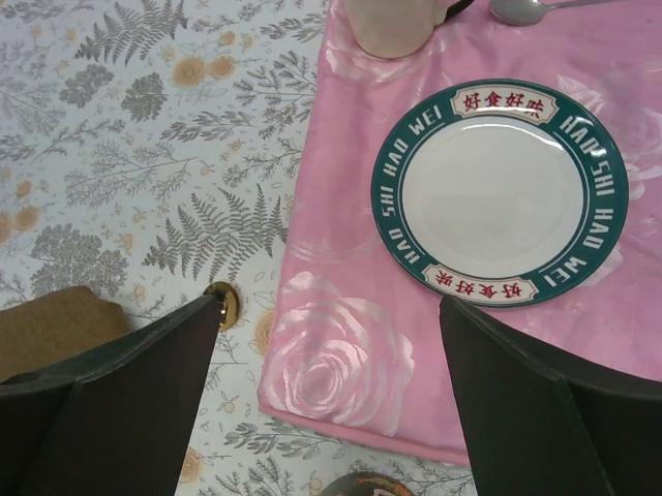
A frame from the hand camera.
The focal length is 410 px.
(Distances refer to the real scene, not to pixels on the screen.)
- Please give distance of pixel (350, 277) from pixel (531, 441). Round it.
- Roughly 11 inches.
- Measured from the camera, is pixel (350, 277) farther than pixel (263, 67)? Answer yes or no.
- No.
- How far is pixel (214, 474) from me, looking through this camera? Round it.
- Roughly 14 inches.
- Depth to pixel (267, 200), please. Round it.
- Roughly 16 inches.
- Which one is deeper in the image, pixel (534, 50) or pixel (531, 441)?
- Pixel (534, 50).
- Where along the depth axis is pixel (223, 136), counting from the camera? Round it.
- Roughly 17 inches.
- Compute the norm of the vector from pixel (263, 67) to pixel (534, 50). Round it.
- Roughly 11 inches.
